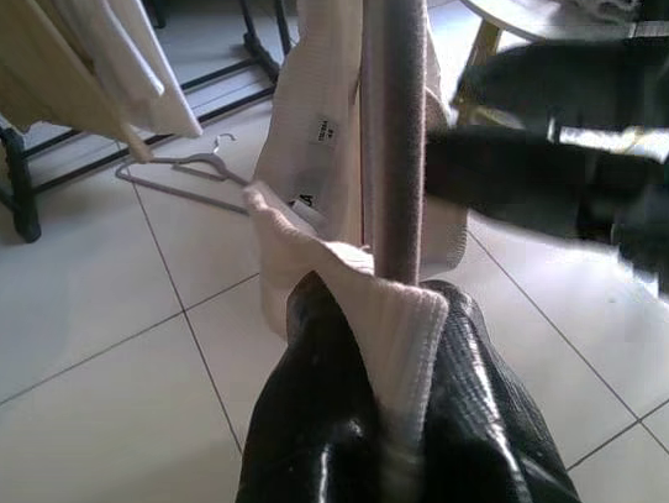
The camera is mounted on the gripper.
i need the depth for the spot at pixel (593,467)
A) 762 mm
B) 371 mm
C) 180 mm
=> A) 762 mm
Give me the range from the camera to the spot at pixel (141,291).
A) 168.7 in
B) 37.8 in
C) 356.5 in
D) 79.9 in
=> B) 37.8 in
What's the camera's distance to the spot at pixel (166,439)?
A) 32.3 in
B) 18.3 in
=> A) 32.3 in
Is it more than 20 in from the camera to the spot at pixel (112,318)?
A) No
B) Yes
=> B) Yes
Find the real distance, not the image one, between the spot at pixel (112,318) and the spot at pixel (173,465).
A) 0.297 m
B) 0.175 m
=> A) 0.297 m
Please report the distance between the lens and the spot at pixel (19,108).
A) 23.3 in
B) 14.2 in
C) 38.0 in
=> C) 38.0 in
